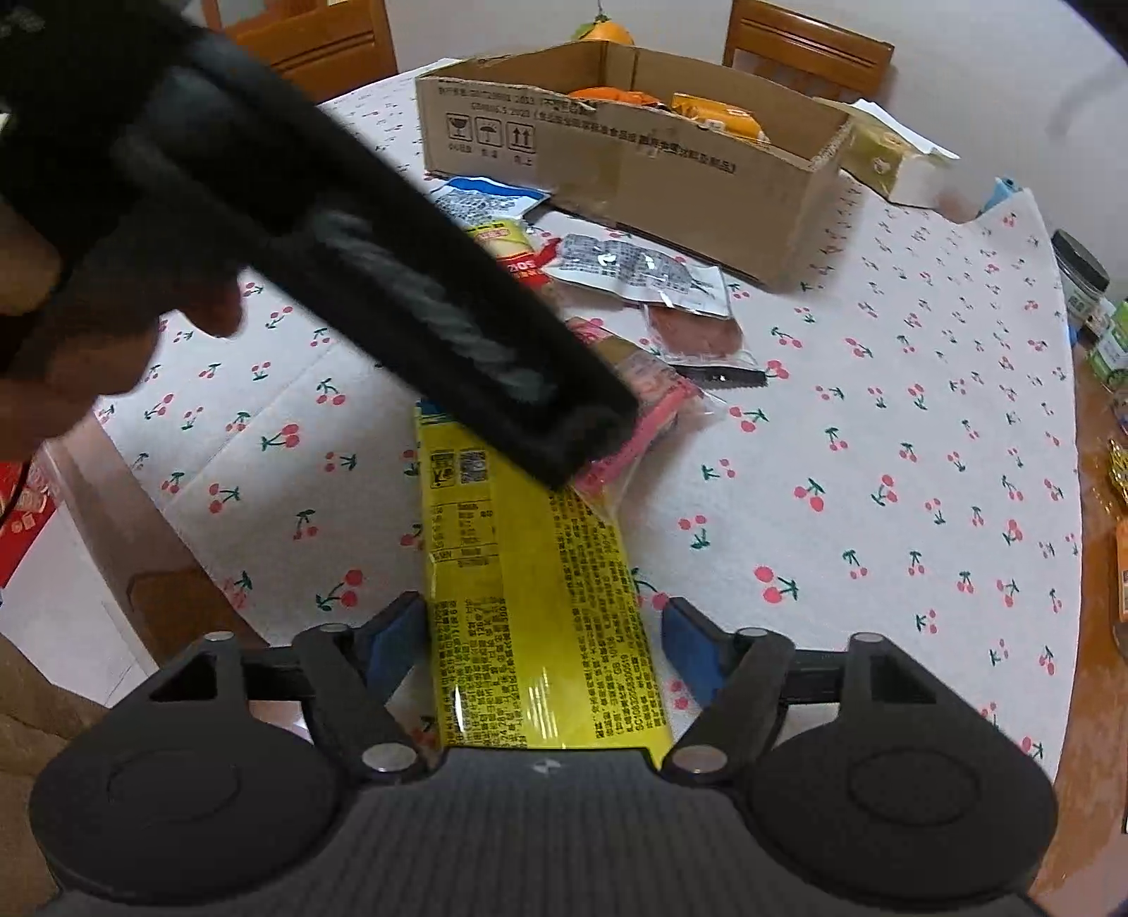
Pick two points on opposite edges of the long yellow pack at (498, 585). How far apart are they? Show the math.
True span ≈ 5.4 cm
Endpoints: (427, 591), (629, 575)
Span in pixels = sqrt((629 - 427)^2 + (591 - 575)^2) = 203 px
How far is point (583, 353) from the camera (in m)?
0.076
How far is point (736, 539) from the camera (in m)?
0.175
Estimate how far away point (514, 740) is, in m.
0.118
